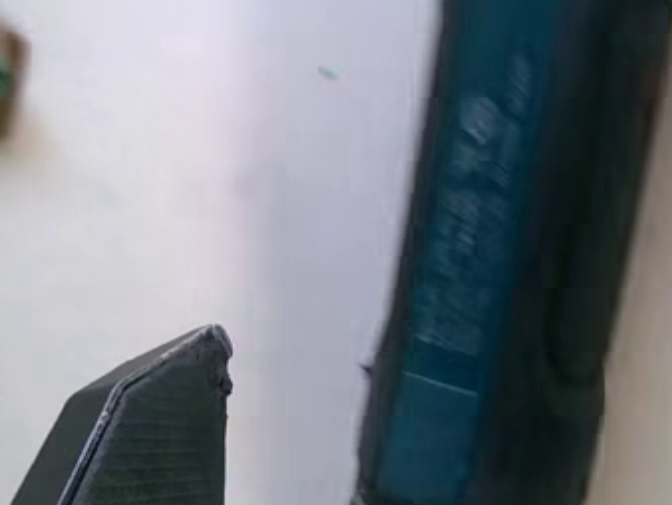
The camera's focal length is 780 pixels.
Range to the spot at <504, 82>?
11.1 cm from the camera.
Let me know whether the spot at <661, 52> is farther from the camera than 5.5 cm.
Yes
Find the distance between the spot at <466, 265> and the camera.
Looks like 11.6 cm.
Say the depth of the spot at <458, 466>.
That's 11.7 cm.
Where along the depth axis is the spot at <462, 297>, counting from the camera?
11.7 cm.
If I'm looking through this camera, how far away is the spot at <434, 54>?
Its depth is about 12.0 cm.
Looking at this photo, what's the depth of the spot at <450, 442>?
Around 11.7 cm.
What is the Euclidean distance between the spot at <504, 82> and the spot at <661, 52>?
2.5 cm
